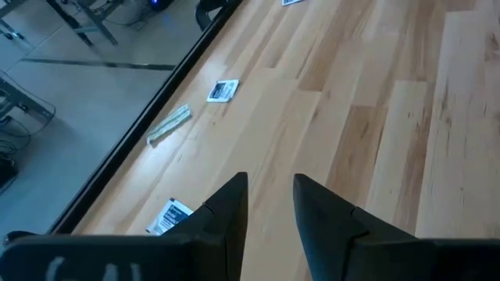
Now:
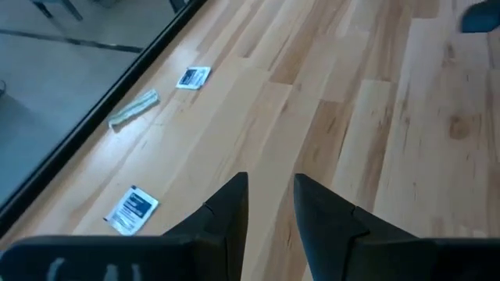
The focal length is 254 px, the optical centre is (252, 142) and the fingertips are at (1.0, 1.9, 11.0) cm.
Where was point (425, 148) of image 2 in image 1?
[471, 149]
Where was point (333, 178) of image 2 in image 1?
[371, 185]
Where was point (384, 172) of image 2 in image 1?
[427, 177]
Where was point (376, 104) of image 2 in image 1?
[412, 106]
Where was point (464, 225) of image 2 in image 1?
out of view
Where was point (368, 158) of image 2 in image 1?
[407, 162]
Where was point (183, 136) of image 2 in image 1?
[216, 148]
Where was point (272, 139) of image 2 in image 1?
[303, 148]
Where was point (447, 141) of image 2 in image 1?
[497, 141]
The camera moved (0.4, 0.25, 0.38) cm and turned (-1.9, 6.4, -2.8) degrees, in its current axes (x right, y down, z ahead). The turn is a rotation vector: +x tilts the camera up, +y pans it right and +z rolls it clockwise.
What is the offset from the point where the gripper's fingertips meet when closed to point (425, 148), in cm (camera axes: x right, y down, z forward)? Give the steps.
In image 1: (471, 149)
Lens distortion: small
Corrected for the turn = (471, 149) rotated by (1.9, -6.4, 2.8) degrees = (425, 149)
Shift in y = 149 - 148 = 1 px, too small to triangulate
Depth by eye ~ 26.7 cm
Right of the camera ~ 18.5 cm
Down from the camera ~ 0.6 cm
From the fingertips = (right, down, depth) - fingertips = (18.5, 0.6, 26.7) - (1.0, 1.9, 11.0) = (17.5, -1.3, 15.7) cm
Between the fingers? no
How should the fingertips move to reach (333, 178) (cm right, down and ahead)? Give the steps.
In image 1: (371, 185)
Lens distortion: small
Corrected for the turn = (371, 185) rotated by (1.9, -6.4, 2.8) degrees = (336, 180)
Shift in x = 336 - 333 = 3 px, too small to triangulate
Depth by eye ~ 27.0 cm
Right of the camera ~ 8.8 cm
Down from the camera ~ 3.8 cm
From the fingertips = (right, down, depth) - fingertips = (8.8, 3.8, 27.0) - (1.0, 1.9, 11.0) = (7.8, 1.9, 16.0) cm
Between the fingers? no
